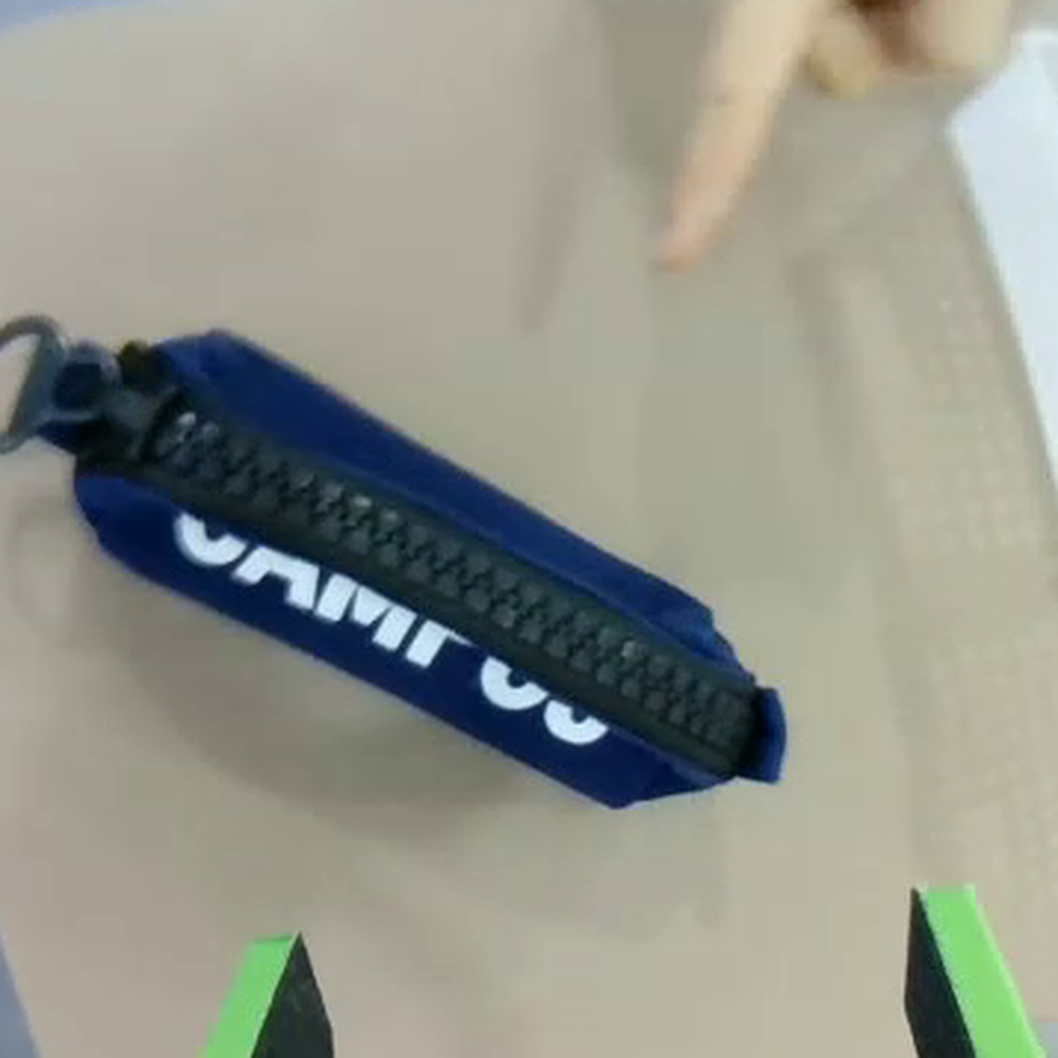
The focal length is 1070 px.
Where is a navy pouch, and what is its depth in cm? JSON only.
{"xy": [243, 486], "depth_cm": 24.7}
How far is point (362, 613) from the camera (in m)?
0.321
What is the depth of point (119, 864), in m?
0.333
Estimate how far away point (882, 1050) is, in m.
0.394
